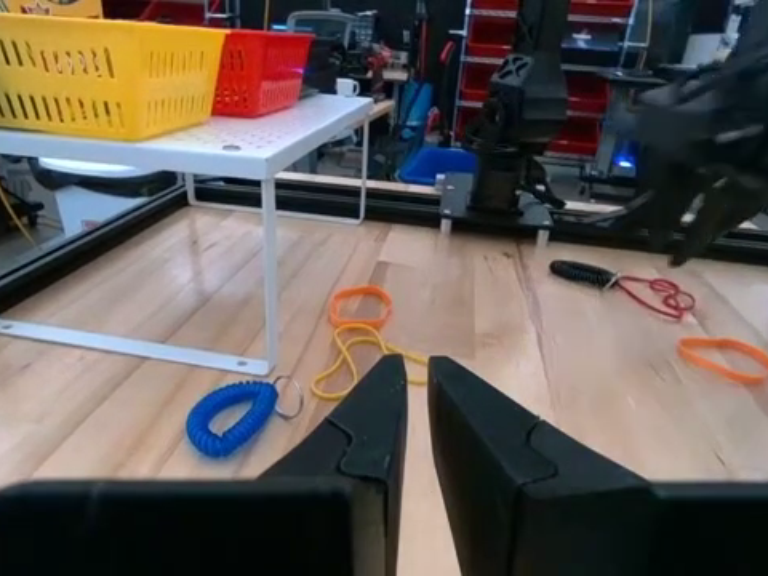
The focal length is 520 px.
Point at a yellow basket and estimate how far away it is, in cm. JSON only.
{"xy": [76, 77], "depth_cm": 25.2}
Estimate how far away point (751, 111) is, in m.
0.32
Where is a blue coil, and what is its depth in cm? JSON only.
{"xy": [215, 445], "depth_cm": 25.6}
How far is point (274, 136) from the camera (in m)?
0.31
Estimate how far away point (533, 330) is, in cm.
39.7
